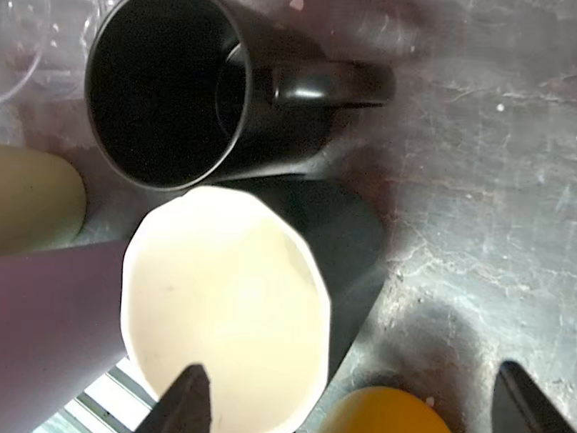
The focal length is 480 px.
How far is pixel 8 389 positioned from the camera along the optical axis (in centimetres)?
22.3

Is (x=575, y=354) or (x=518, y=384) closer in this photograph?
(x=518, y=384)

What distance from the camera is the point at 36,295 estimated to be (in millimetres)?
246

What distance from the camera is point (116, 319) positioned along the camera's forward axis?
11.23 inches

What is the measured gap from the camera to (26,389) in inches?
9.10

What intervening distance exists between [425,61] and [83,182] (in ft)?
0.803

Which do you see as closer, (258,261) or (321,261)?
(321,261)

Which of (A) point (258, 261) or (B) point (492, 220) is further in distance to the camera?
(B) point (492, 220)

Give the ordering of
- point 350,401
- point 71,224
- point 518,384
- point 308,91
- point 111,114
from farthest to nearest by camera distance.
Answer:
point 71,224, point 350,401, point 111,114, point 308,91, point 518,384

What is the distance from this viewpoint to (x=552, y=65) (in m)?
0.212

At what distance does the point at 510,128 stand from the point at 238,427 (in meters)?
0.170

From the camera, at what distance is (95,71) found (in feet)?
0.700

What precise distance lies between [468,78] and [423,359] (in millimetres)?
140

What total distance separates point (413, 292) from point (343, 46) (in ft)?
0.429

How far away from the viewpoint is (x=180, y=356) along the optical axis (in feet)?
0.666

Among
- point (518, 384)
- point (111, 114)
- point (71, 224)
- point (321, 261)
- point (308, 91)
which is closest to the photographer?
point (518, 384)

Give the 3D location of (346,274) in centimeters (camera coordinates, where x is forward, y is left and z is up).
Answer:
(18.2, -2.2, -1.8)

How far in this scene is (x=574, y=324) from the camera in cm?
22.9

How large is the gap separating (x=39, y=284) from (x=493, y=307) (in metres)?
0.220

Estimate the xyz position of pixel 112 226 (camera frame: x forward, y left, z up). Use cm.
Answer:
(34.6, 11.6, -0.2)

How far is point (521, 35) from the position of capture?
21.5 cm

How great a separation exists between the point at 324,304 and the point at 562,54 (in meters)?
0.161

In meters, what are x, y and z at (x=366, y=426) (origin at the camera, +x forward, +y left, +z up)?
(0.238, -0.037, -0.087)
